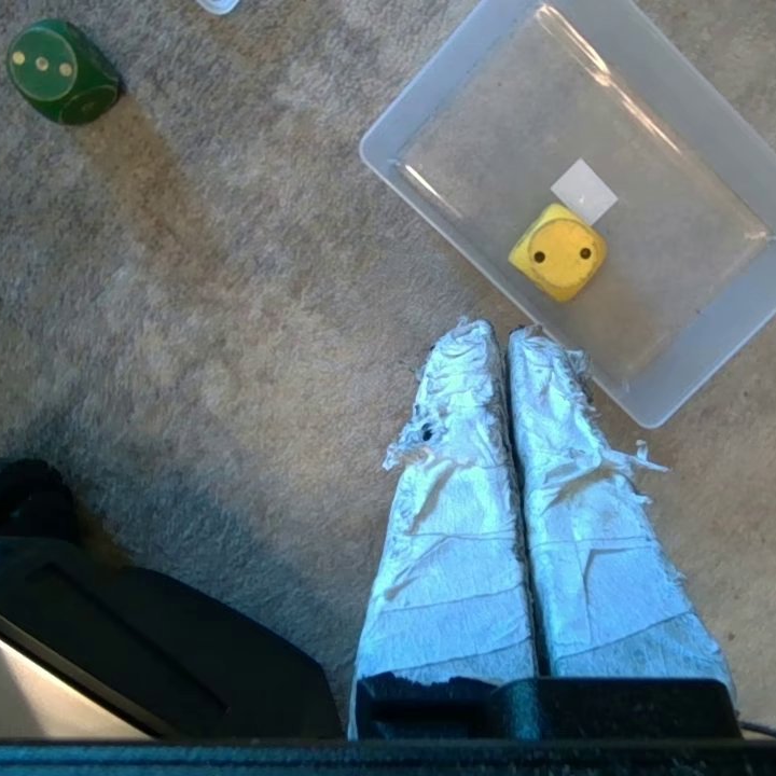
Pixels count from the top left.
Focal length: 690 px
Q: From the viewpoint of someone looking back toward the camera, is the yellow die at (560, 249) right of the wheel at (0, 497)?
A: no
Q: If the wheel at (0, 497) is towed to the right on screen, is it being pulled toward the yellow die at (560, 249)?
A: yes
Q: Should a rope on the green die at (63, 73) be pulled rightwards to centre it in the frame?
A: yes
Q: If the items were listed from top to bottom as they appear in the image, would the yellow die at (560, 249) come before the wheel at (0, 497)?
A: yes
